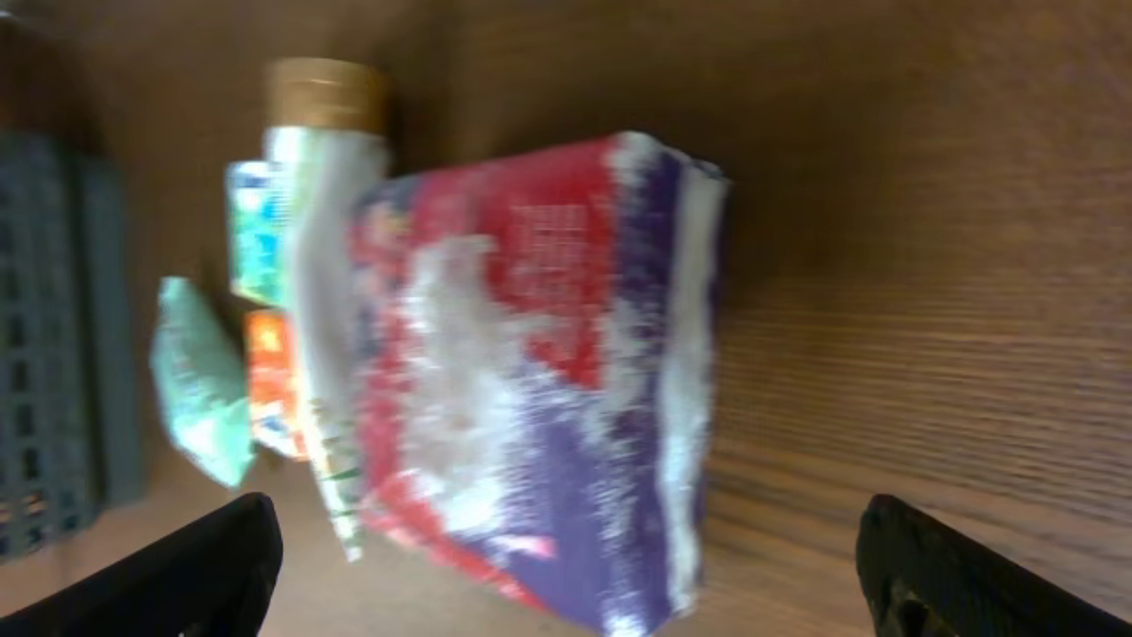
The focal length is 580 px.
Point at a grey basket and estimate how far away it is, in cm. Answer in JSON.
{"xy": [73, 469], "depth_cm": 48.3}
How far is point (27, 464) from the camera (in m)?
0.46
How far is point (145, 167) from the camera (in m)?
0.47
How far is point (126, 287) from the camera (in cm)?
51.0
